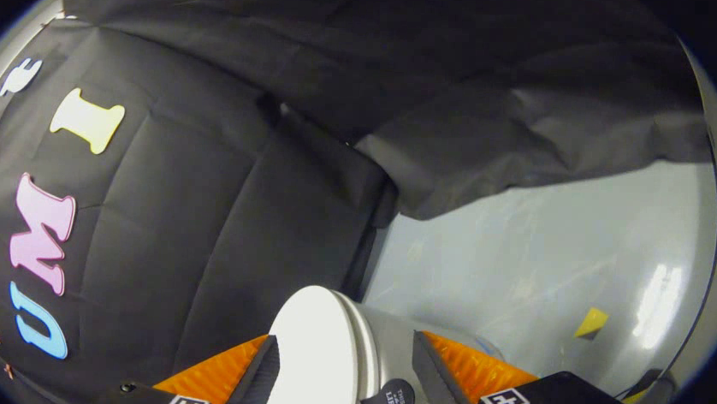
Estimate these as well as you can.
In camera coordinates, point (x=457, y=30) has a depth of 41.2 centimeters.
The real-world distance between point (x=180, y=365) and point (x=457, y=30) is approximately 113.5 centimeters.
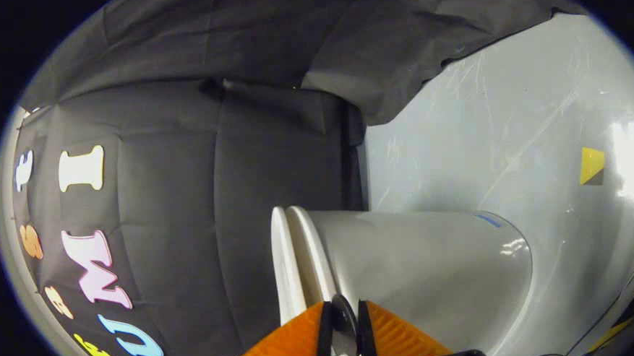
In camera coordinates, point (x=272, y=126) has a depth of 67.8 centimeters.
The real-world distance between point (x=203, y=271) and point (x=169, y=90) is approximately 64.8 centimeters.
